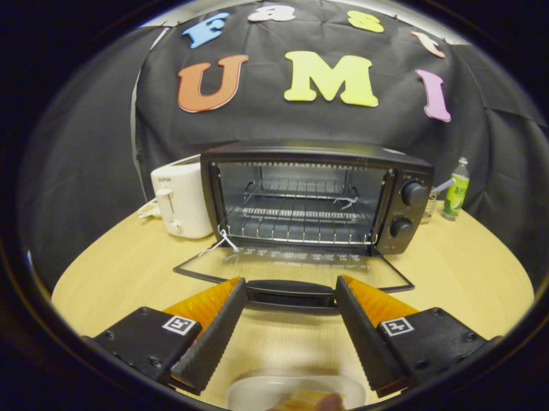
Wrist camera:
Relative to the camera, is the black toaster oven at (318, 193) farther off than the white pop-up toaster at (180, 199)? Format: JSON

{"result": true}

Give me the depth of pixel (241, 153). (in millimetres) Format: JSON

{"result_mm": 222}

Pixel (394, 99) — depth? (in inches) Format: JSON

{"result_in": 18.5}

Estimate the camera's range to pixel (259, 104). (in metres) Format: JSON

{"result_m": 0.554}

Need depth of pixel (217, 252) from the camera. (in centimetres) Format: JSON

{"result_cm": 30.8}

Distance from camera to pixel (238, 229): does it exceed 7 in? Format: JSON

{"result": true}

